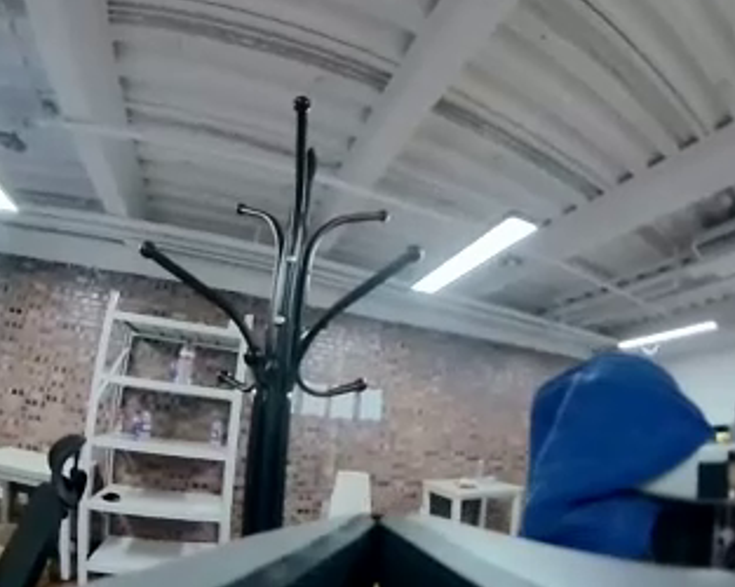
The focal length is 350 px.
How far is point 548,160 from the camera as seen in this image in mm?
2022

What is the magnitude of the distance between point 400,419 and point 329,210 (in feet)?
6.318

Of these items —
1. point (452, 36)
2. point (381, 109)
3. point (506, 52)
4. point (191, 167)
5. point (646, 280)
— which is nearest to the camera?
point (452, 36)

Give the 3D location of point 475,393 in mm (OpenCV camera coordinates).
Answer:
(1128, 1020, 3476)

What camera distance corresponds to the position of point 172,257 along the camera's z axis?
8.975 ft

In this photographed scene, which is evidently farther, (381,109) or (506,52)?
(381,109)

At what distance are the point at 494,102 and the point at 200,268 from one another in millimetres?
2440

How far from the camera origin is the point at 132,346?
2398 millimetres

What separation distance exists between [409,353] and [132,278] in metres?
2.545

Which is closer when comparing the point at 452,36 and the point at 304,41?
the point at 452,36

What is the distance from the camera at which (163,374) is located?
2429 millimetres

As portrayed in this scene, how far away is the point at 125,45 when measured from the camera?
138.3 centimetres

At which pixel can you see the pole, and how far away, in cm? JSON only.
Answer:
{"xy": [275, 430], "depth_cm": 40.8}

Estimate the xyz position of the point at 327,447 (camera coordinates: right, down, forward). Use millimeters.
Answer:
(-332, 1274, 2738)

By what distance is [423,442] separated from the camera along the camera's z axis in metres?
3.079

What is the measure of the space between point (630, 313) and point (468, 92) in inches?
134.62

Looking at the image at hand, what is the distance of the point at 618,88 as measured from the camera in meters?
1.450

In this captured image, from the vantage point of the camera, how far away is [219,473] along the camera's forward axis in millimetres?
2342
